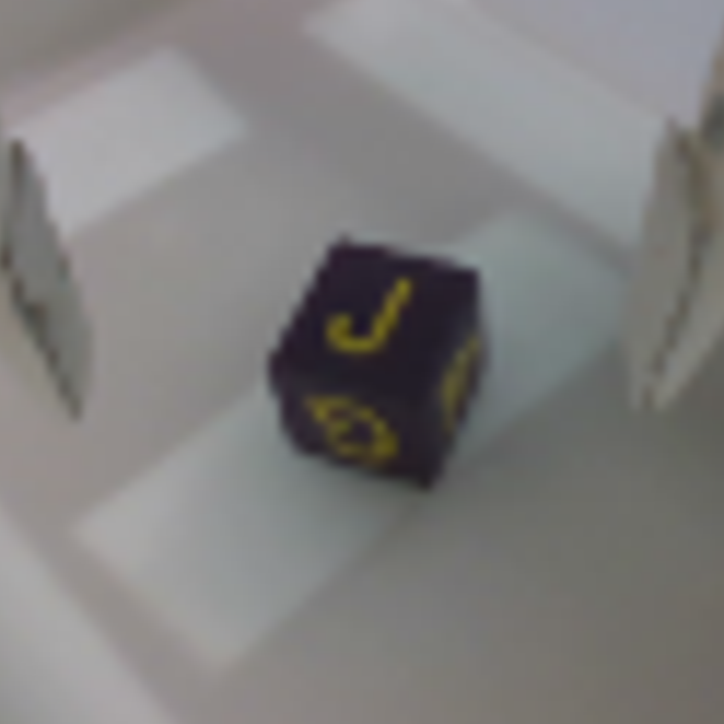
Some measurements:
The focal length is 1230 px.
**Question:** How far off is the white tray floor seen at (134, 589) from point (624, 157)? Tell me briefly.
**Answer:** They're about 6.6 inches apart.

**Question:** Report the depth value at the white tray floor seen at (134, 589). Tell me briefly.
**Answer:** Approximately 9.9 inches.

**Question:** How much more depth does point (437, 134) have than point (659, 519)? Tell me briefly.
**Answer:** Around 3.3 inches, I think.

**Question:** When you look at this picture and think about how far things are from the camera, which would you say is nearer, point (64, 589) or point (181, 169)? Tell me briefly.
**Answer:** Point (64, 589) is closest.

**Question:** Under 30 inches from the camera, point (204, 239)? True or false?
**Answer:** true

